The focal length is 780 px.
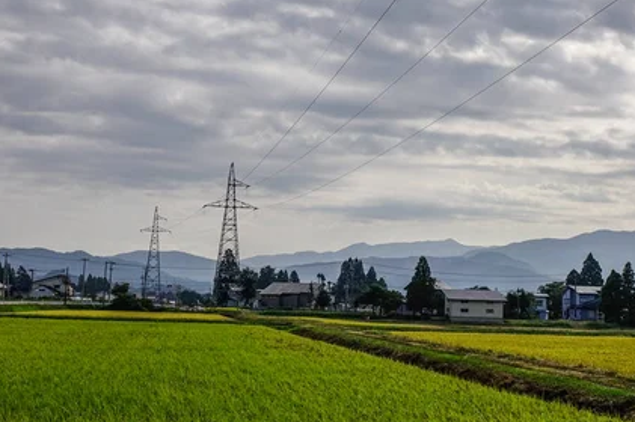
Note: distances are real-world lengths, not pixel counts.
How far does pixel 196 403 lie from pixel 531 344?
30.6 metres

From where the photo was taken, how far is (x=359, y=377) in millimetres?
20990

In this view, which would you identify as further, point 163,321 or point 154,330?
point 163,321

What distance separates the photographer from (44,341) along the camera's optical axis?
33407mm

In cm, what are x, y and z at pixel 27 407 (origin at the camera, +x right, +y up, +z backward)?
(-540, -367, -1498)

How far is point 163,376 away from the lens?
2059 centimetres

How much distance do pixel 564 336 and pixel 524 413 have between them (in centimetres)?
4610

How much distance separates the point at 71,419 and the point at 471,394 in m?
8.83

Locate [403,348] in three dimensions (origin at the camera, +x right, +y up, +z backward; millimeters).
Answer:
(3904, -6248, -35338)

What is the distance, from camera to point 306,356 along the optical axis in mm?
28424

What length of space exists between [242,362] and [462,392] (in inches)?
351

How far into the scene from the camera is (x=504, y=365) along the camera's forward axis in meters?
27.5

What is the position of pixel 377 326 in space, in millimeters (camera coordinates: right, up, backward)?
(5298, -10086, -68252)

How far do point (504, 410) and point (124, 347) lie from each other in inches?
779

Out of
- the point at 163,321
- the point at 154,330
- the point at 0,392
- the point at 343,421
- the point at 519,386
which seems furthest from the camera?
the point at 163,321

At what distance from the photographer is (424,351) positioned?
109 ft

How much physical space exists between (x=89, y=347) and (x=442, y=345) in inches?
680

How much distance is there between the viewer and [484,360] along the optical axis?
96.7 ft

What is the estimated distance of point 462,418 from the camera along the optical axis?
45.7ft

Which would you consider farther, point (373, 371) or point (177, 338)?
point (177, 338)

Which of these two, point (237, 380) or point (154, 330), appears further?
point (154, 330)

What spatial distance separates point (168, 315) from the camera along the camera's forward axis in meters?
78.4

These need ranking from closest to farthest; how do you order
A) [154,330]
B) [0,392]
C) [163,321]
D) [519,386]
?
[0,392] → [519,386] → [154,330] → [163,321]
